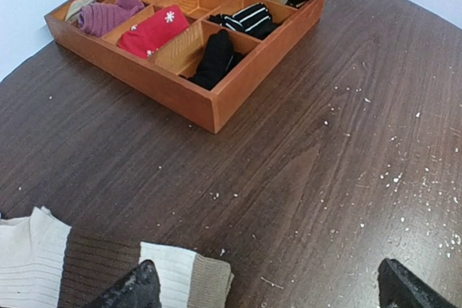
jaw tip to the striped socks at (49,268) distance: 0.20 m
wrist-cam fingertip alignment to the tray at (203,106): 0.06 m to the left / 0.02 m up
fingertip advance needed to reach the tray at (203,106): 0.15 m
